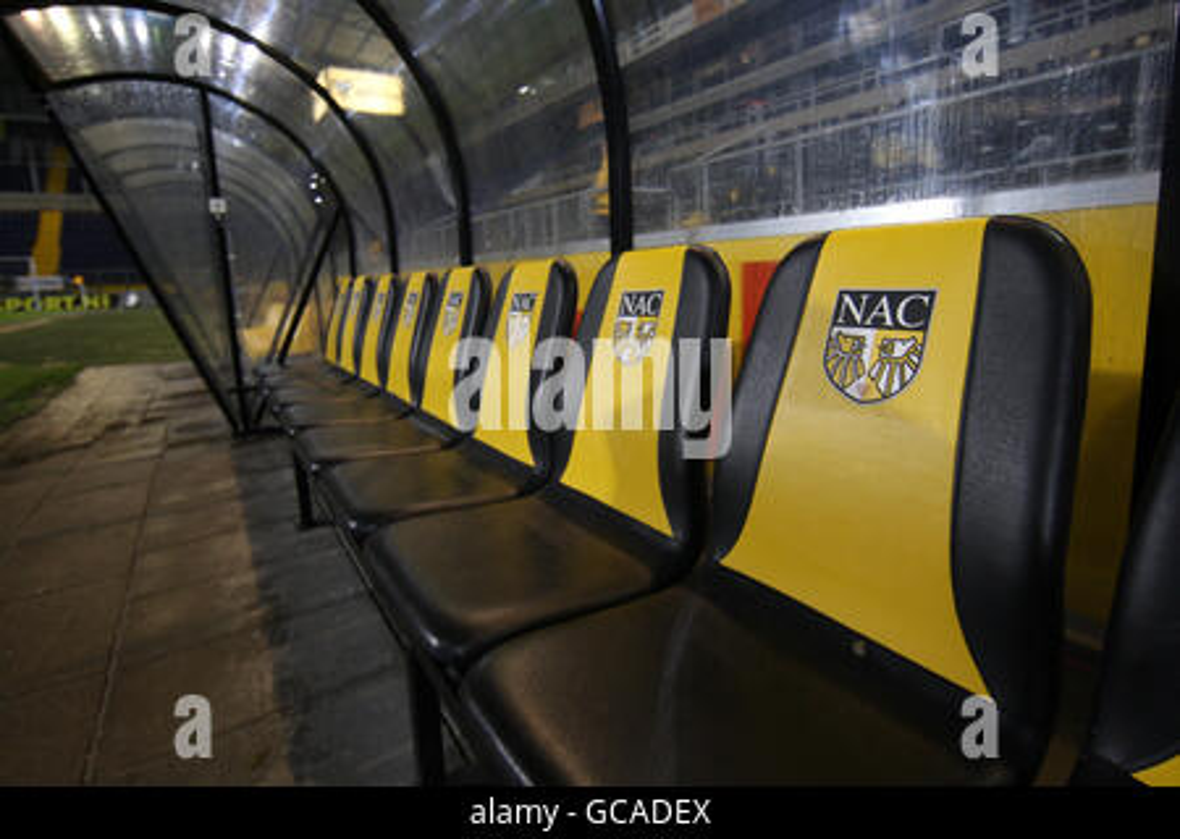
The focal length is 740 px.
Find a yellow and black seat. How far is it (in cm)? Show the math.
Pixel: (845, 538)
Edge pixels: (635, 780), (1081, 266)
Size in the image = √((1081 − 635)² + (780 − 266)²) = 681 px
Actual size ≈ 70.2 cm
Distance = focal length × actual size ÷ size in the image = 740 × 70.2 ÷ 681 = 76.3 cm
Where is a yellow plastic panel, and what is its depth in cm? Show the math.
Pixel: (874, 452)
Edge pixels: (858, 630), (890, 232)
Size in the image = √((890 − 858)² + (630 − 232)²) = 399 px
Actual size ≈ 43.7 cm
Distance = focal length × actual size ÷ size in the image = 740 × 43.7 ÷ 399 = 81.0 cm
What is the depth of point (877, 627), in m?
0.783
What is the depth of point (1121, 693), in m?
0.654
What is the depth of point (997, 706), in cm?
70.4
